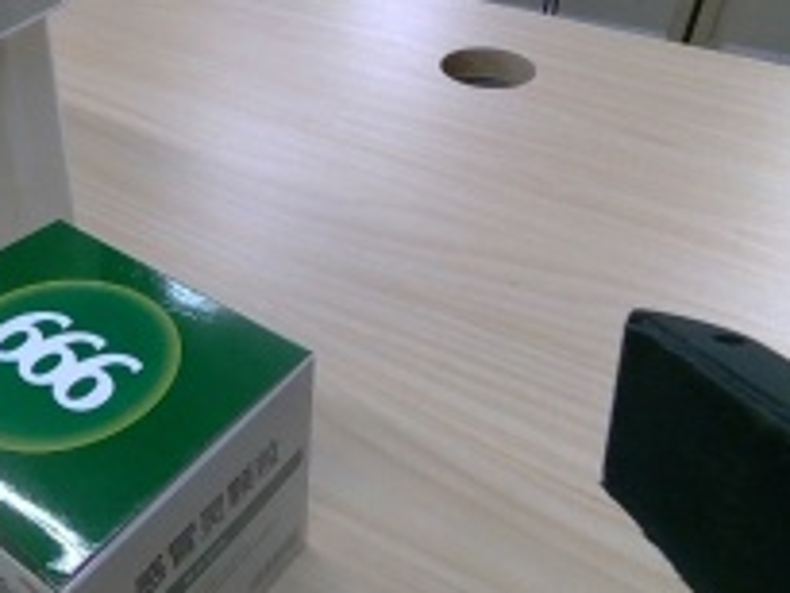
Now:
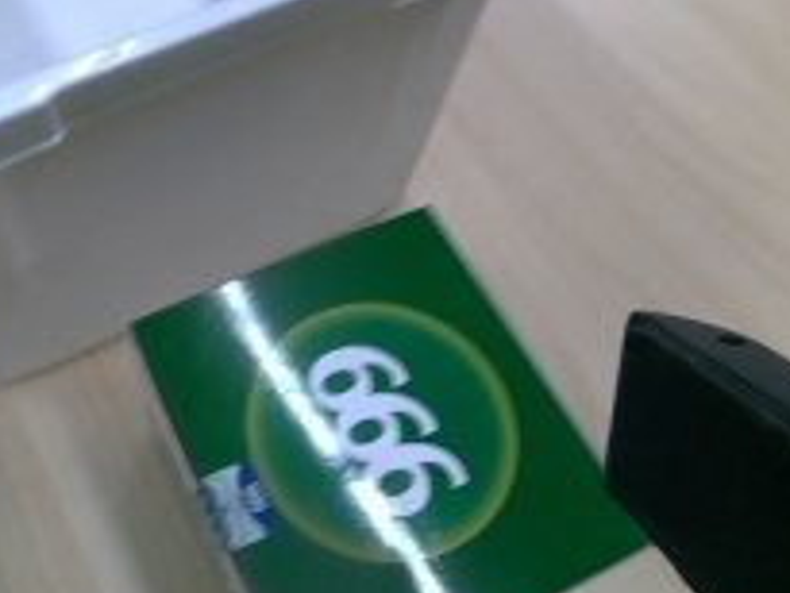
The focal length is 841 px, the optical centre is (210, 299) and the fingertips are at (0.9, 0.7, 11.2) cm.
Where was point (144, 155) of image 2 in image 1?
out of view
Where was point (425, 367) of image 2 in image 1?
[86, 310]
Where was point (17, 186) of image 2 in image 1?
out of view
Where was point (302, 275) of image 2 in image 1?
out of view
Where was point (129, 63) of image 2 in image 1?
out of view
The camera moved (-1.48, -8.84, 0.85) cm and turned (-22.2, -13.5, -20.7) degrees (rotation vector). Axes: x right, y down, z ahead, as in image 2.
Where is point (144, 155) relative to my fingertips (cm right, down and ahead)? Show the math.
Match in image 1: out of view, so can't triangulate
Depth ≈ 18.1 cm
Right of the camera = (x − centre x) × depth ÷ focal length = (144 − 210) × 18.1 ÷ 841 = -1.4 cm
Down from the camera = (y − centre y) × depth ÷ focal length = (155 − 299) × 18.1 ÷ 841 = -3.1 cm
From the fingertips = (right, down, depth) − fingertips = (-1.4, -3.1, 18.1) − (0.9, 0.7, 11.2) = (-2.3, -3.8, 6.9) cm
Between the fingers? no
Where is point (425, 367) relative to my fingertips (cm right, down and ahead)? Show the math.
Match in image 1: (86, 310)
Lens distortion: small
Without the rotation = (86, 310) rotated by (22.2, 13.5, 20.7) degrees = (348, -37)
Disparity in y = -37 − 367 = -404 px
Pixels from centre = -37 − 299 = -336 px
Depth = (focal length × move down − pixels from centre × move ahead) ÷ disparity = (841 × (-8.84) − (-336) × 0.85) ÷ (-404) = (-7434.44 − (-285.6)) ÷ (-404) = -7148.84 ÷ (-404) = 17.7 cm
Right of the camera = (x − centre x) × depth ÷ focal length = (425 − 210) × 17.7 ÷ 841 = 4.5 cm
Down from the camera = (y − centre y) × depth ÷ focal length = (367 − 299) × 17.7 ÷ 841 = 1.4 cm
From the fingertips = (right, down, depth) − fingertips = (4.5, 1.4, 17.7) − (0.9, 0.7, 11.2) = (3.6, 0.7, 6.5) cm
Between the fingers? no
